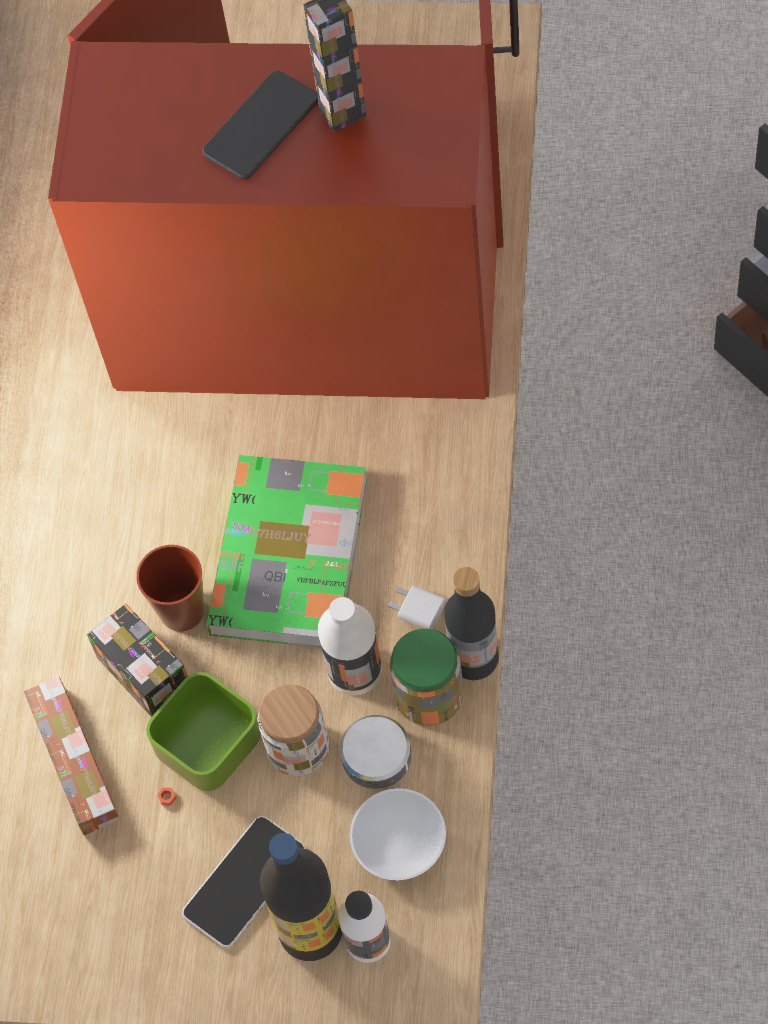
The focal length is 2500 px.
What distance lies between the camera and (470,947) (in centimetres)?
291.8

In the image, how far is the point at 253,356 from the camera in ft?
10.436

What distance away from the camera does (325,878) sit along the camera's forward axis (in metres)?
2.768

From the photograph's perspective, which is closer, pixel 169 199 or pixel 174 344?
pixel 169 199

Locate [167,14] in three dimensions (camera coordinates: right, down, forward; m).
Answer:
(-0.271, -0.622, 3.131)

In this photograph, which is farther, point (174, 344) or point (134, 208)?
point (174, 344)

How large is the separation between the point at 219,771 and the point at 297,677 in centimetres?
16.7

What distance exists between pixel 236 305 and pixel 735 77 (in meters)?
1.632

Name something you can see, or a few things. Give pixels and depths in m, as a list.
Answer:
- box (71,756): 3.019 m

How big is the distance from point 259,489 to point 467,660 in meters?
0.366

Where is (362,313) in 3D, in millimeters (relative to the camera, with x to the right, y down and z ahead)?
(-26, -243, 3068)

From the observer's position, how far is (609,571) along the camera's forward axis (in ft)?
13.092

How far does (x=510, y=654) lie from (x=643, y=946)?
1.679ft

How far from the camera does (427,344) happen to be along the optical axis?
3.125m

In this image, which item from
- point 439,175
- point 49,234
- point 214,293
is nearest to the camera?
point 439,175

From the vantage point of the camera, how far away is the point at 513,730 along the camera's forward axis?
12.734 feet

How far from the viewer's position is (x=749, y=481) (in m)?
4.044

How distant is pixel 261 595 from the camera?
3.103 m
